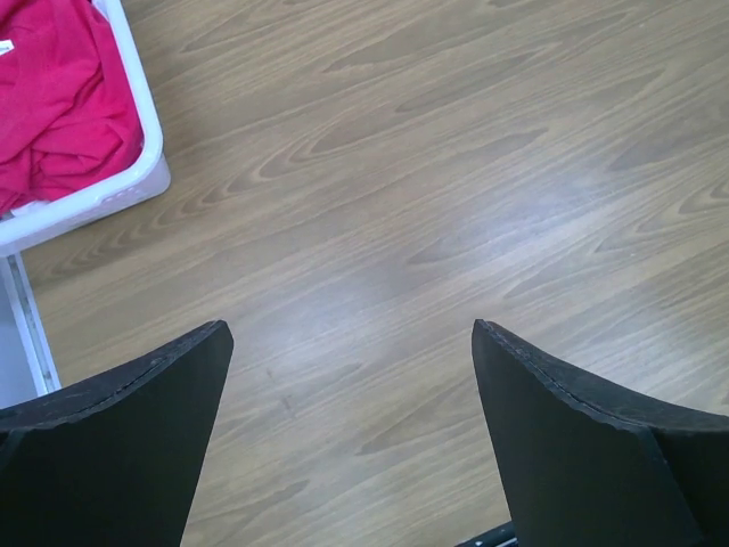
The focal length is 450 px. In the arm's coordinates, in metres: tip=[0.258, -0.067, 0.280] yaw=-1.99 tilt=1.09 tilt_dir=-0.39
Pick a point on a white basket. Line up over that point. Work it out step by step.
White basket: at (145, 179)
Where the gripper would land: (380, 354)
Error right in the picture ≈ -0.201 m
Error up in the picture ≈ 0.150 m
Picture right, in the arm's axes = (cos(yaw), sin(yaw)) = (cos(-1.99), sin(-1.99)) = (-0.407, -0.913)
Picture up, in the arm's axes = (-sin(yaw), cos(yaw)) = (0.913, -0.407)
Move = error right × picture right + error up × picture up = -0.201 × (-0.407, -0.913) + 0.150 × (0.913, -0.407) = (0.219, 0.122) m
Target = tip + move = (0.258, -0.067) + (0.219, 0.122) = (0.477, 0.055) m
Length of the move = √(0.219² + 0.122²) = 0.251 m
Lined up before the move (within 0.02 m)? 0.251 ≥ 0.02, so no
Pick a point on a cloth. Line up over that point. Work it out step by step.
Cloth: at (70, 122)
Where the gripper would land: (380, 354)
Error right in the picture ≈ -0.279 m
Error up in the picture ≈ 0.209 m
Picture right, in the arm's axes = (cos(yaw), sin(yaw)) = (cos(-1.99), sin(-1.99)) = (-0.407, -0.913)
Picture up, in the arm's axes = (-sin(yaw), cos(yaw)) = (0.913, -0.407)
Move = error right × picture right + error up × picture up = -0.279 × (-0.407, -0.913) + 0.209 × (0.913, -0.407) = (0.304, 0.170) m
Target = tip + move = (0.258, -0.067) + (0.304, 0.170) = (0.562, 0.103) m
Length of the move = √(0.304² + 0.170²) = 0.348 m
Lined up before the move (within 0.02 m)? 0.348 ≥ 0.02, so no
